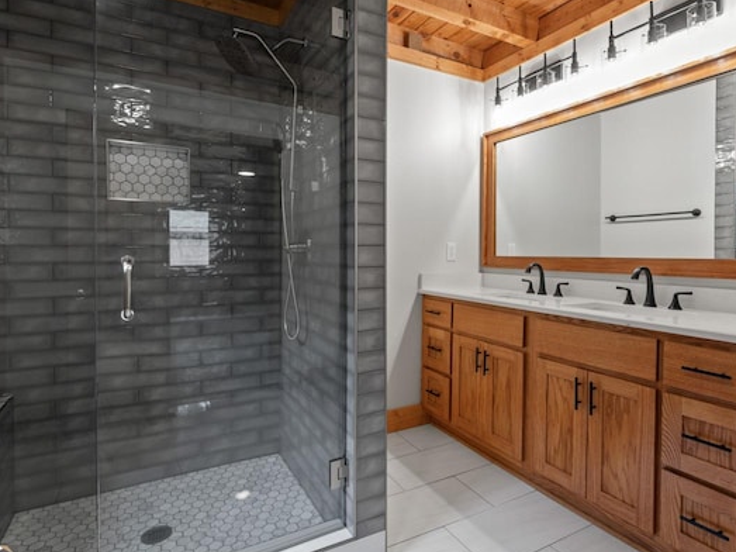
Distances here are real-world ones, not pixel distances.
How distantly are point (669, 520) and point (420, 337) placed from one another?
68.2 inches

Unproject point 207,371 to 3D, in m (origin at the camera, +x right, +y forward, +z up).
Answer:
(-0.80, 2.27, -0.48)

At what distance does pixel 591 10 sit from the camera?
256 cm

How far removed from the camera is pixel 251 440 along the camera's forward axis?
2.30 metres

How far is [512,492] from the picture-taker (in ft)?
7.32

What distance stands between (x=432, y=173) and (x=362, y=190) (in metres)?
1.49

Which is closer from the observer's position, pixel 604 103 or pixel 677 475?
pixel 677 475

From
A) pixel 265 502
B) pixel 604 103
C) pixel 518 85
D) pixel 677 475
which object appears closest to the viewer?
pixel 677 475

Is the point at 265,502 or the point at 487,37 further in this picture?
the point at 487,37

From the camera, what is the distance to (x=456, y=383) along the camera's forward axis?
2753 mm

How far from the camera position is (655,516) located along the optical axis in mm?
1668

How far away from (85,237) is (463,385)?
2120 mm

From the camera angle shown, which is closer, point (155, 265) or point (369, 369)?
point (369, 369)

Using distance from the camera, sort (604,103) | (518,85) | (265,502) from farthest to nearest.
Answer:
1. (518,85)
2. (604,103)
3. (265,502)

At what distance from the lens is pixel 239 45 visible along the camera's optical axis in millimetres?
2200

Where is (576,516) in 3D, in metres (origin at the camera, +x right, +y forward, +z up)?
(0.95, 2.02, -1.09)

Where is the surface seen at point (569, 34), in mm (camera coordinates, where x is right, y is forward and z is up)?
(1217, 2663, 1456)

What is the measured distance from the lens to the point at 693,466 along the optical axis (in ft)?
5.06

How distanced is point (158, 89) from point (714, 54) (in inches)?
101

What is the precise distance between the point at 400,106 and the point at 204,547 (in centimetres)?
261

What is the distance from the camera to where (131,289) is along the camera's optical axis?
204 centimetres

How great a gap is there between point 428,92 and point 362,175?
1.66m

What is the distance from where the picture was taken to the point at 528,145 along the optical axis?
2.96 metres
